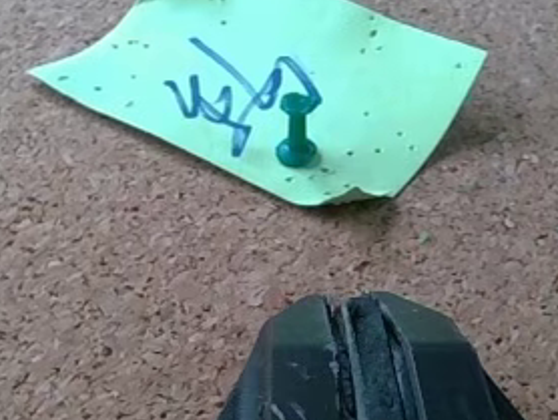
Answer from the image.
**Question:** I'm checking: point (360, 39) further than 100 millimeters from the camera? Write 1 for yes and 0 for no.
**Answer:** 1

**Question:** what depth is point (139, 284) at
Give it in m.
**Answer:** About 0.123 meters.

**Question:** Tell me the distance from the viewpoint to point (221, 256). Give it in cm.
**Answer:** I'd estimate 12.8 centimeters.

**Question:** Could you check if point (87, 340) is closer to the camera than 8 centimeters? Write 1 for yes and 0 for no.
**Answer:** 0

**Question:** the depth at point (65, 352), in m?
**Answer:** Around 0.113 meters.

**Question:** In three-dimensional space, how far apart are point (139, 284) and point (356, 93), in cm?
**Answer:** ~6.5 centimeters

